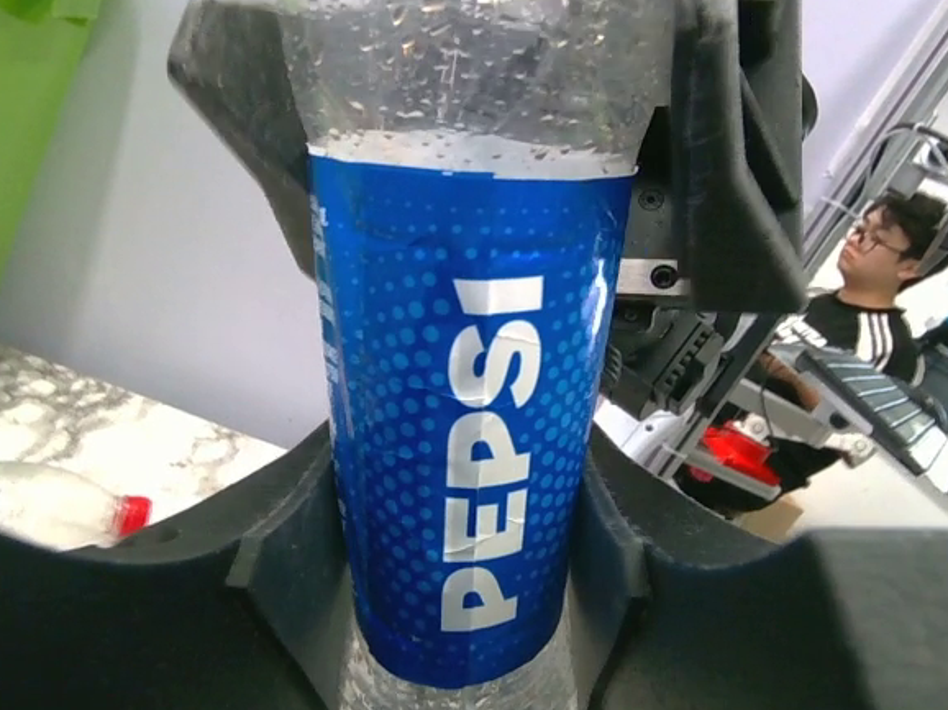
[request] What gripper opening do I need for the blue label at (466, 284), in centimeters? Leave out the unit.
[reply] 3.9
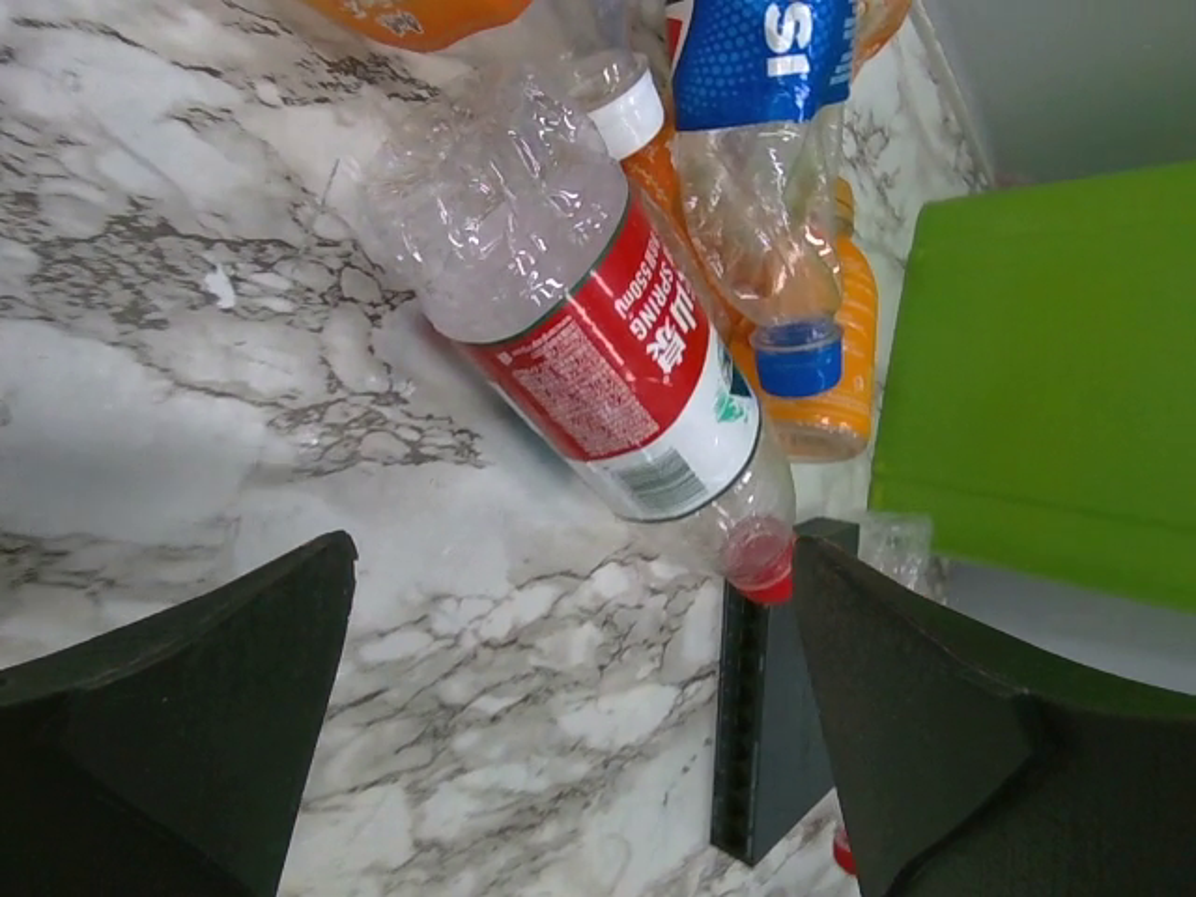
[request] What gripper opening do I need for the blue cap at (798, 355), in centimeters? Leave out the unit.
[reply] 2.9
